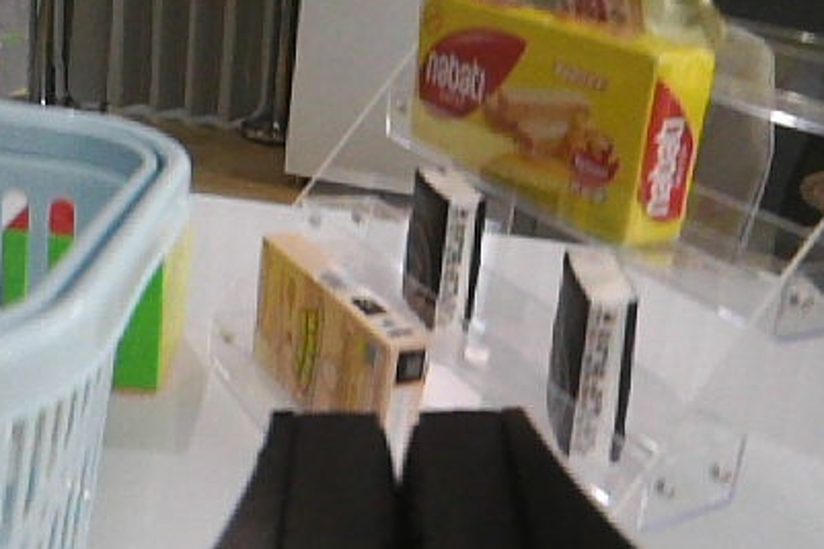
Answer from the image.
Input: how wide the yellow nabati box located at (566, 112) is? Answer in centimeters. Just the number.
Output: 10
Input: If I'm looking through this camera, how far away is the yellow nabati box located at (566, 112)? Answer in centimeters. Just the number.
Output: 50
